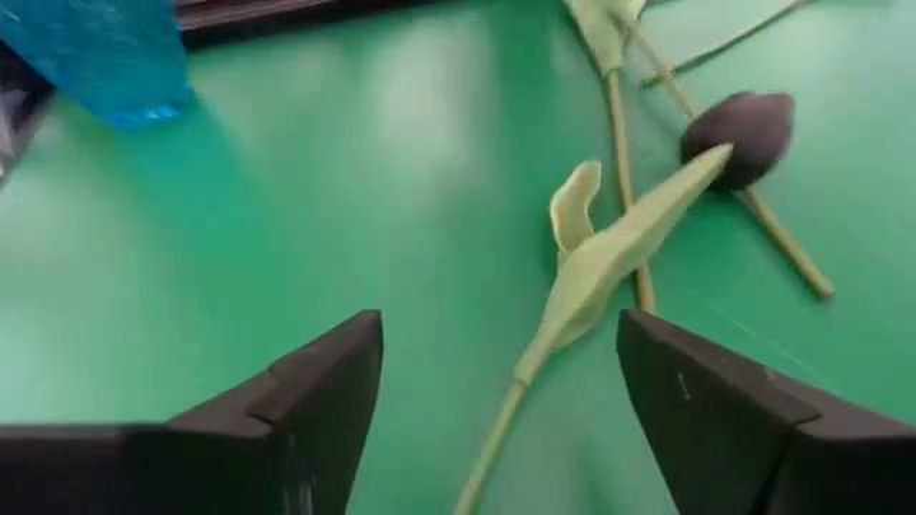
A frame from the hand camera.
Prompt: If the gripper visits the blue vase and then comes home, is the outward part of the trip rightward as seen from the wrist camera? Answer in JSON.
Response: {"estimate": "no"}

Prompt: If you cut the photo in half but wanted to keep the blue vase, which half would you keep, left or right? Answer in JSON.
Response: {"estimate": "left"}

